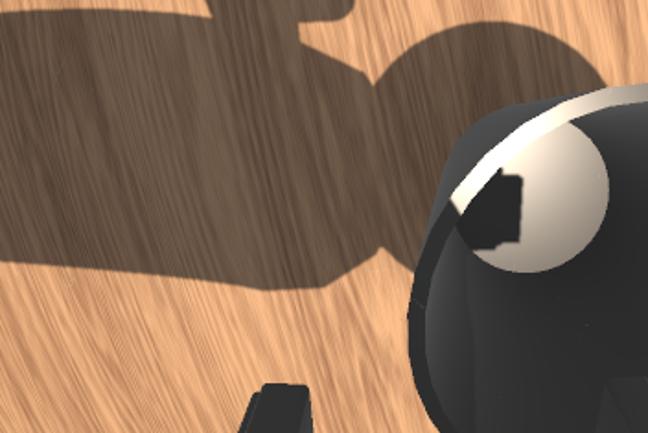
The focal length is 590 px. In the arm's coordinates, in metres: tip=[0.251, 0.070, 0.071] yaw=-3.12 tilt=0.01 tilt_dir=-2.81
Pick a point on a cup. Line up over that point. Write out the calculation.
Cup: at (610, 277)
Spot straight below the gripper: (450, 376)
Error right in the image: about 0.055 m
Error up in the image: about -0.002 m
Image right, in the arm's axes = (cos(yaw), sin(yaw)) = (cos(-3.12), sin(-3.12)) = (-1.000, -0.022)
Image up, in the arm's axes = (-sin(yaw), cos(yaw)) = (0.022, -1.000)
Move = error right * image right + error up * image up = 0.055 * (-1.000, -0.022) + (-0.002) * (0.022, -1.000) = (-0.055, 0.001) m
New position = tip + move = (0.251, 0.070) + (-0.055, 0.001) = (0.196, 0.071) m
Distance to move = sqrt((-0.055)^2 + 0.001^2) = 0.055 m
Lined up already (within 0.02 m)? 0.055 >= 0.02, so no
